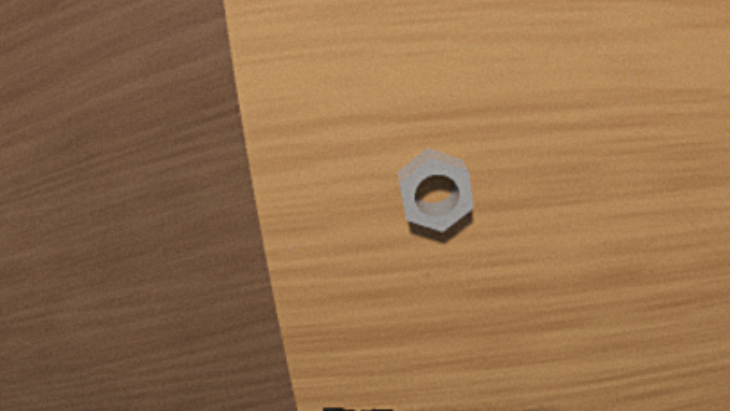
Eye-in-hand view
As the crow flies, pixel 374,244 to the nut @ 444,208 is 2.5 cm.
Measured from the camera, the nut @ 444,208 is 17.1 cm away.
The depth of pixel 657,323 is 19.5 cm.
The distance separating pixel 678,294 and pixel 11,18 is roughly 23.6 cm.
